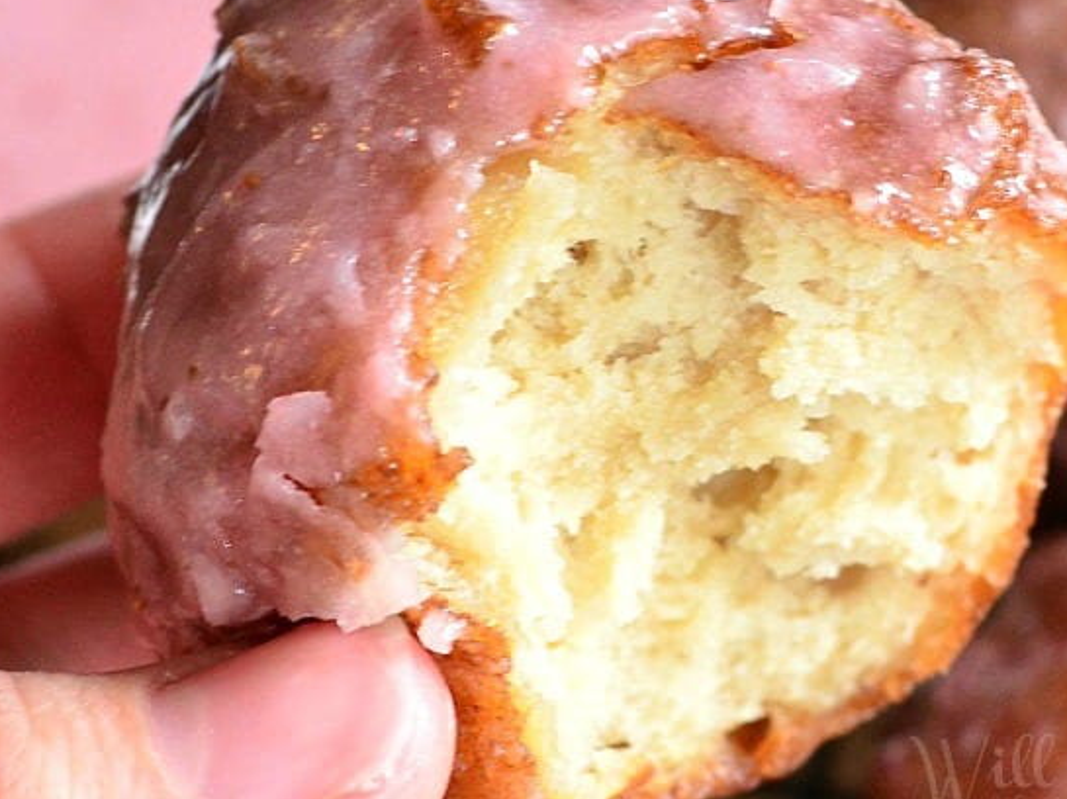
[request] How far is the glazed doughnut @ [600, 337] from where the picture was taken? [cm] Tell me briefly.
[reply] Its depth is about 20.2 centimeters.
